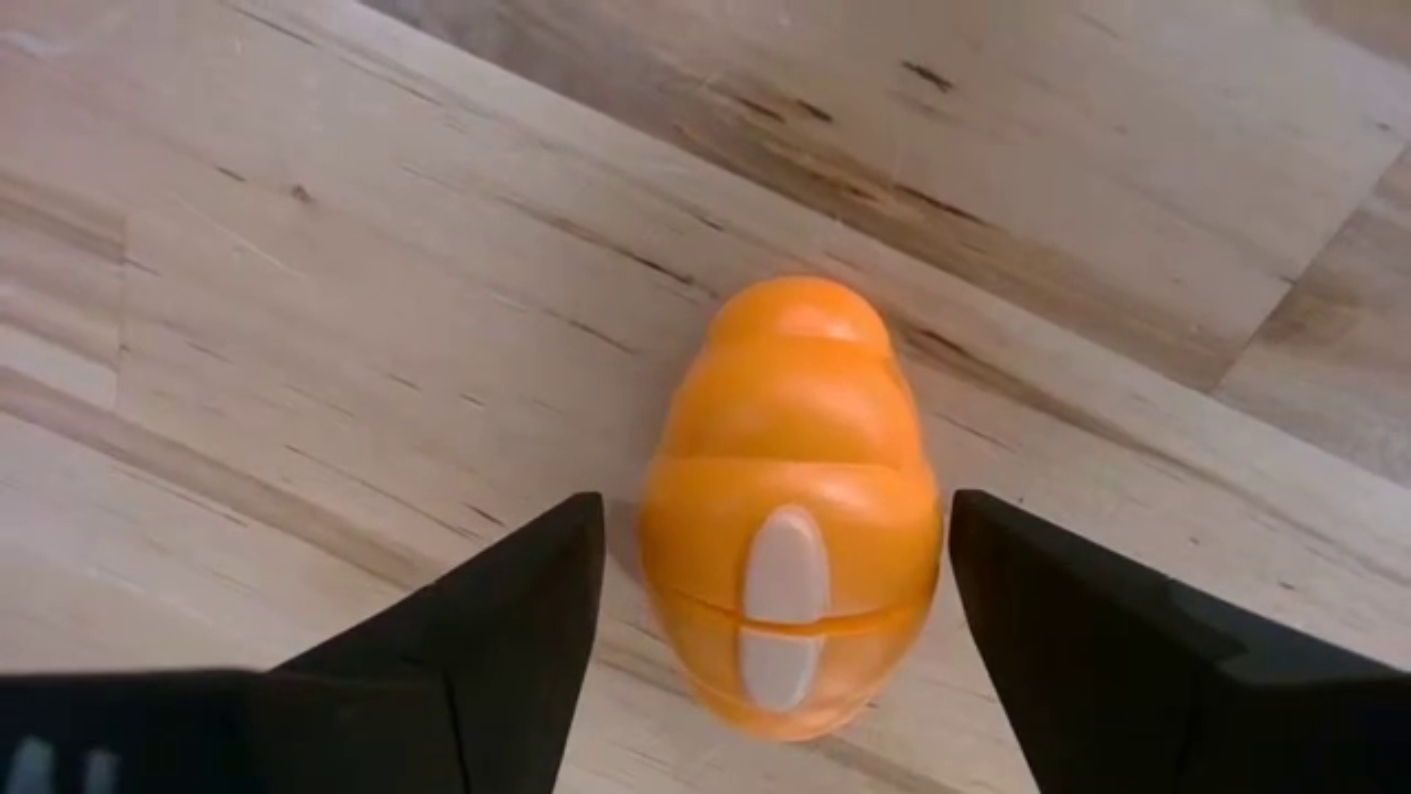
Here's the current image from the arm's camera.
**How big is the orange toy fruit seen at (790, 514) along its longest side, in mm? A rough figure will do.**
63

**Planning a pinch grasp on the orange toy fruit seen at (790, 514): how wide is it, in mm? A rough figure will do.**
40

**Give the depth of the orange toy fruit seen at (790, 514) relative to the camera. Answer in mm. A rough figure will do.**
87

